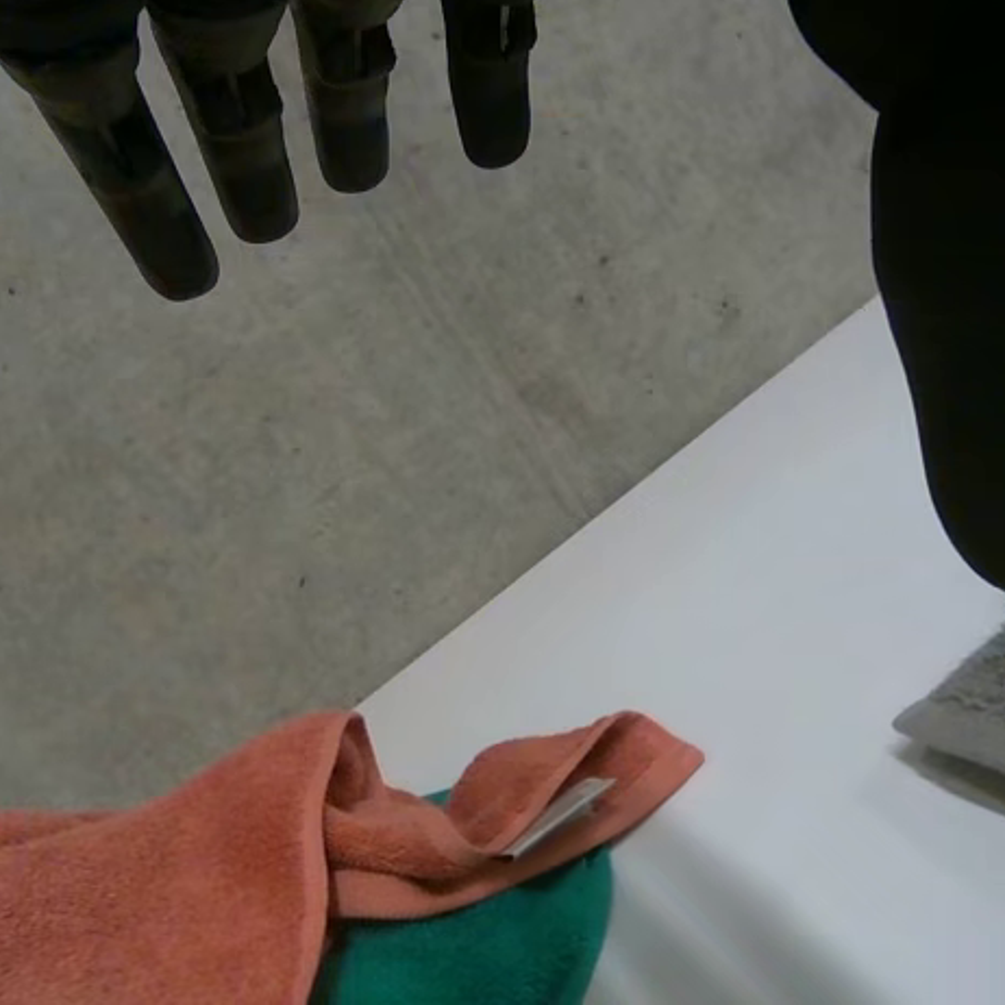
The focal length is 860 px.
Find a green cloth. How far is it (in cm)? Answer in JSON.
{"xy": [470, 949], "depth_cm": 26.9}
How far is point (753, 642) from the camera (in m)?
0.38
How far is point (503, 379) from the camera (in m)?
0.68
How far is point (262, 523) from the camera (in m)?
0.62
